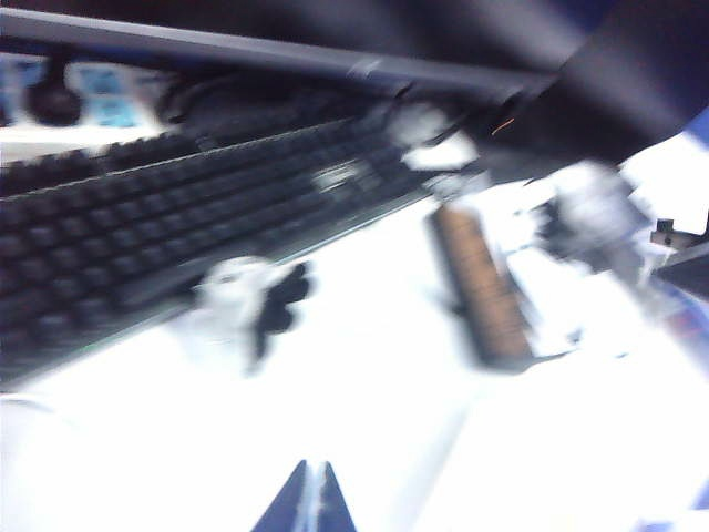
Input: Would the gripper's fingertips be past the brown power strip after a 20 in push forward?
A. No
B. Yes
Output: B
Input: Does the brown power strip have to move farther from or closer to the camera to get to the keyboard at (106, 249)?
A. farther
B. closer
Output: B
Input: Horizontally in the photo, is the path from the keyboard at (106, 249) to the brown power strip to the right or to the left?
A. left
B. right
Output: B
